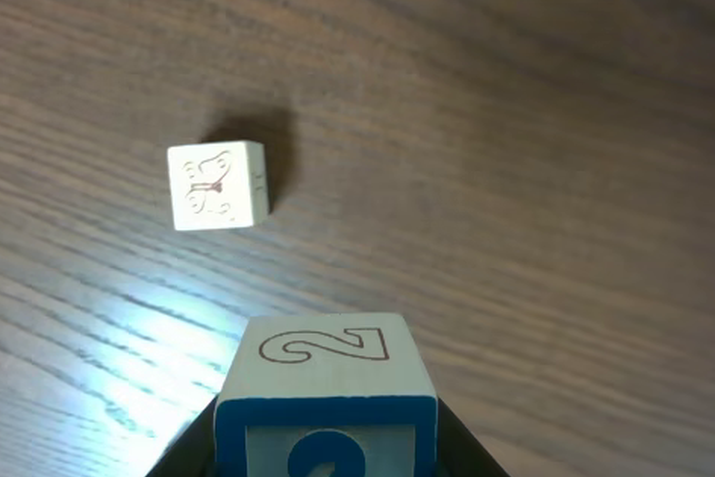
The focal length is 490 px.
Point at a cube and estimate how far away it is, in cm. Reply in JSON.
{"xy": [327, 399], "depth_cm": 6.7}
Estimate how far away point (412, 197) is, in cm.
20.1
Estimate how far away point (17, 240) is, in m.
0.220
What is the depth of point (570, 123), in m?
0.190
